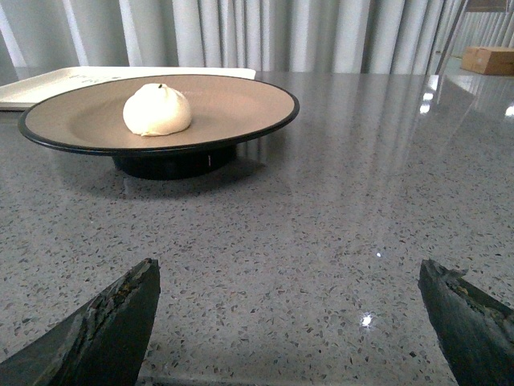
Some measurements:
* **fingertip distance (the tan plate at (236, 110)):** 10 inches
